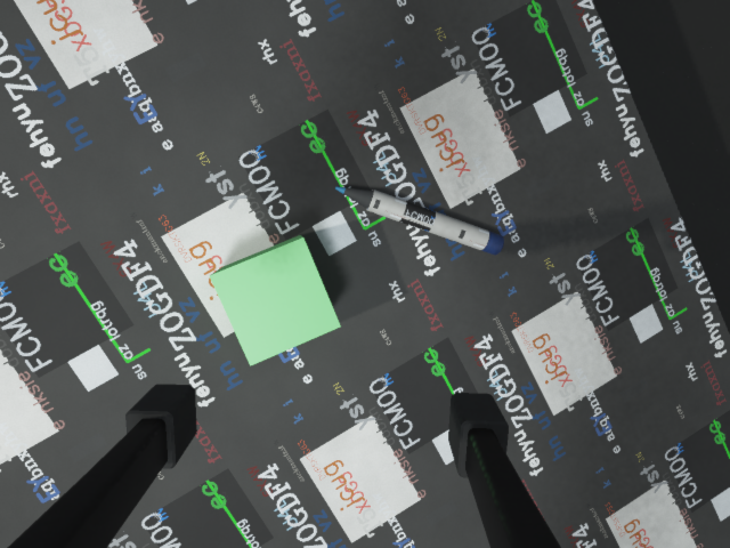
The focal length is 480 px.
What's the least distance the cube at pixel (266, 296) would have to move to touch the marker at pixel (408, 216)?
32 millimeters
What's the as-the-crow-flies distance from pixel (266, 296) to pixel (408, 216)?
93 millimeters
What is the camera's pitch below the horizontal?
79 deg
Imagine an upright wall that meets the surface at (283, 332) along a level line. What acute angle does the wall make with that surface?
90 deg
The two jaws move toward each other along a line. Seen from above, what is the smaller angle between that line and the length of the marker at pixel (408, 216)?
17 deg
